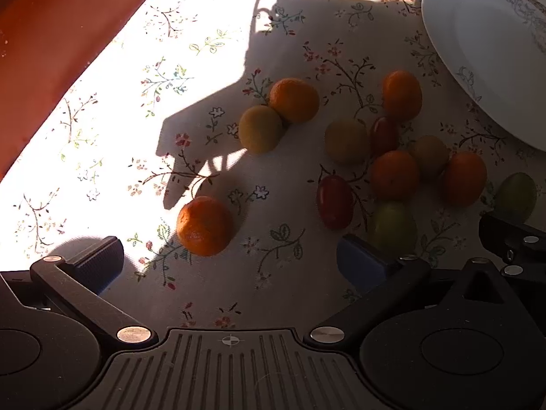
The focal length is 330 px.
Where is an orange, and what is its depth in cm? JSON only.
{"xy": [205, 223], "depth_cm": 16.7}
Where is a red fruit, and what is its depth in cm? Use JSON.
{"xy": [335, 201], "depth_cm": 17.2}
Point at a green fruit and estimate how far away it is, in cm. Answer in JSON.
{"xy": [391, 227], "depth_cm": 15.4}
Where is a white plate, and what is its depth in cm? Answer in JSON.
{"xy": [500, 47], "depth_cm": 21.3}
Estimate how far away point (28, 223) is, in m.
0.207
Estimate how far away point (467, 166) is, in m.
0.156
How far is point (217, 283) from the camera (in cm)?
17.5
